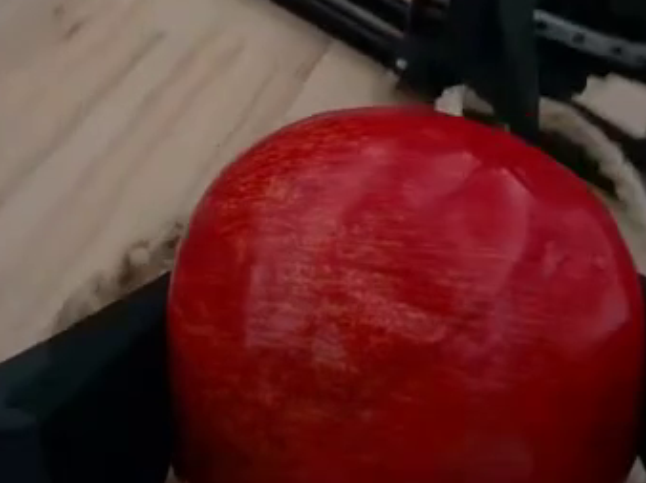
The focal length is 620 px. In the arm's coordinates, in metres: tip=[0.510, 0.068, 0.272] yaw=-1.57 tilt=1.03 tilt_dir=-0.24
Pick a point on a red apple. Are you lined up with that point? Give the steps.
Red apple: pixel (408, 306)
Where the gripper would land if lowered vertically: (404, 298)
Gap right in the picture ≈ -0.013 m
Gap up in the picture ≈ -0.017 m
Picture right, in the arm's axes = (cos(yaw), sin(yaw)) = (cos(-1.57), sin(-1.57)) = (0.001, -1.000)
Picture up, in the arm's axes = (-sin(yaw), cos(yaw)) = (1.000, 0.001)
Move = gap right × picture right + gap up × picture up = -0.013 × (0.001, -1.000) + (-0.017) × (1.000, 0.001) = (-0.017, 0.013) m
Target = tip + move = (0.510, 0.068) + (-0.017, 0.013) = (0.493, 0.081) m
Length of the move = √((-0.017)² + 0.013²) = 0.021 m
Lined up (within 0.02 m)? 0.021 ≥ 0.02, so no
